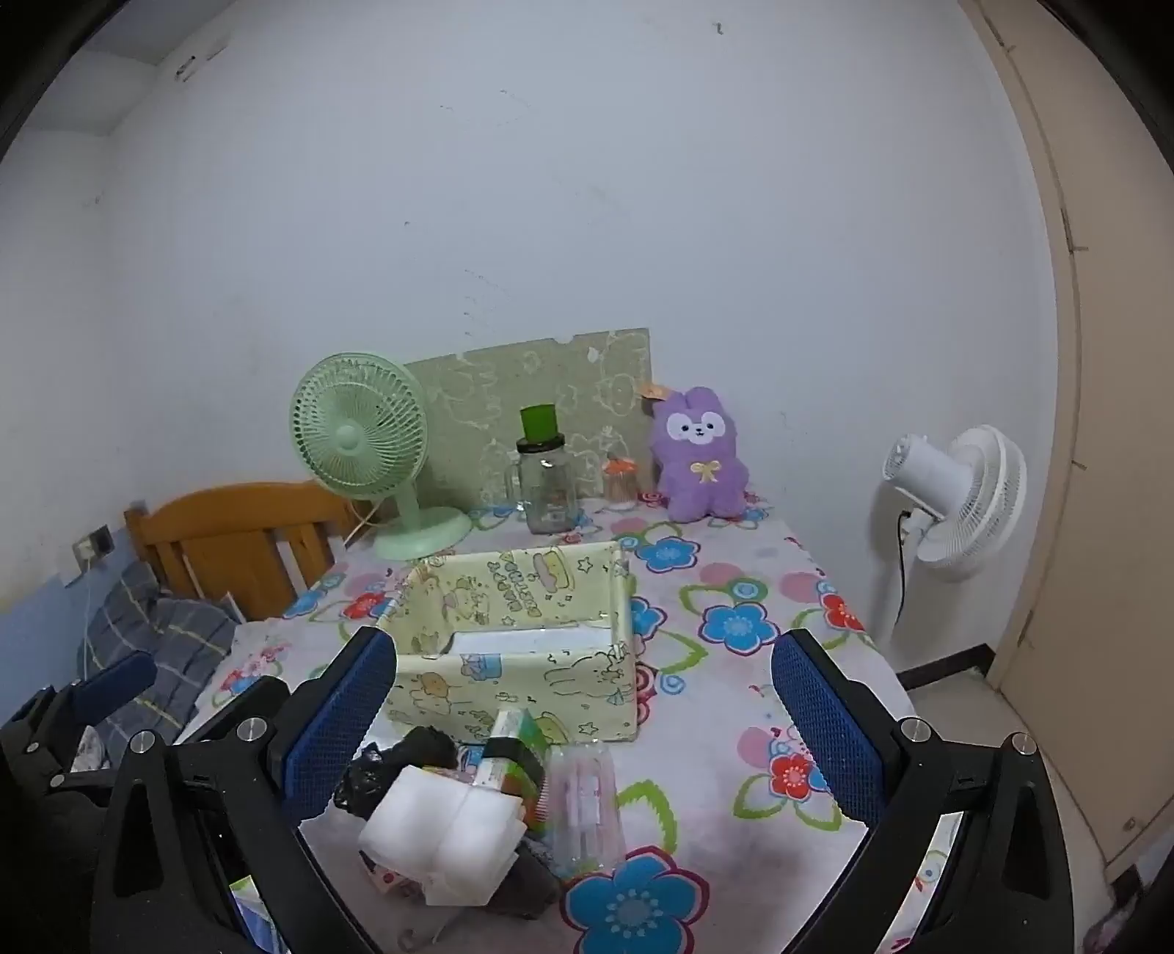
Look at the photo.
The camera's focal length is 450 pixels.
The estimated width of the purple plush bunny is 11.7 cm.
Checking the purple plush bunny against the yellow cartoon-print fabric box, the farther from the camera turns out to be the purple plush bunny.
